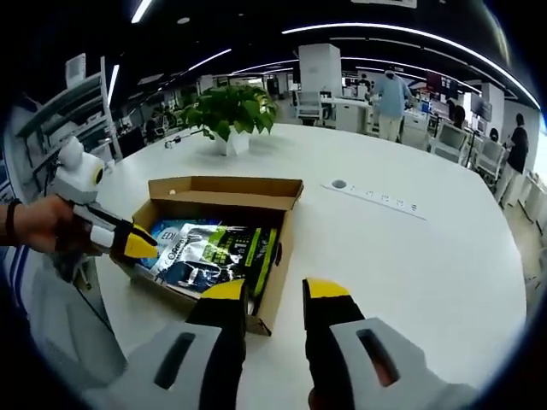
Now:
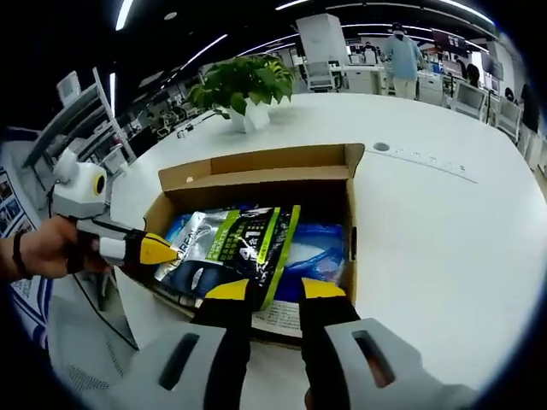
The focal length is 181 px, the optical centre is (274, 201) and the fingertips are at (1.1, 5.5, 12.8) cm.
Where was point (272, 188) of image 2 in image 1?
[233, 210]
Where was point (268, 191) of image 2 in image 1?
[231, 212]
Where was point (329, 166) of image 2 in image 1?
[286, 197]
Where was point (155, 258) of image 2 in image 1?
[138, 253]
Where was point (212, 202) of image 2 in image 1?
[188, 213]
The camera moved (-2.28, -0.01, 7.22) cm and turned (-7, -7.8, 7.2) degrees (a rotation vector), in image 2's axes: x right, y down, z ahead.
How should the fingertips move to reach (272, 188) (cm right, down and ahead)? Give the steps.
Match in image 1: (233, 210)
Lens distortion: small
With the camera's turn undone = (233, 210) rotated by (7, 7.8, -7.2) degrees = (258, 191)
Shift in x = 258 − 272 = -14 px
Pixels from centre = 258 − 274 = -16 px
Depth = (focal length × move right − pixels from centre × move ahead) ÷ shift = (181 × (-2.28) − (-16) × 7.22) ÷ (-14) = (-412.68 − (-115.52)) ÷ (-14) = -297.16 ÷ (-14) = 21.2 cm
Right of the camera = (x − centre x) × depth ÷ focal length = (272 − 274) × 21.2 ÷ 181 = -0.2 cm
Down from the camera = (y − centre y) × depth ÷ focal length = (188 − 201) × 21.2 ÷ 181 = -1.5 cm
From the fingertips = (right, down, depth) − fingertips = (-0.2, -1.5, 21.2) − (1.1, 5.5, 12.8) = (-1.3, -7.0, 8.4) cm
Would closing now pinch that exact spot? no
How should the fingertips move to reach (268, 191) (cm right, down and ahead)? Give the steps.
Match in image 1: (231, 212)
Lens distortion: too large to triangulate
Depth ≈ 20.9 cm
Right of the camera = (x − centre x) × depth ÷ focal length = (268 − 274) × 20.9 ÷ 181 = -0.7 cm
Down from the camera = (y − centre y) × depth ÷ focal length = (191 − 201) × 20.9 ÷ 181 = -1.2 cm
From the fingertips = (right, down, depth) − fingertips = (-0.7, -1.2, 20.9) − (1.1, 5.5, 12.8) = (-1.8, -6.7, 8.1) cm
Would closing now pinch that exact spot? no
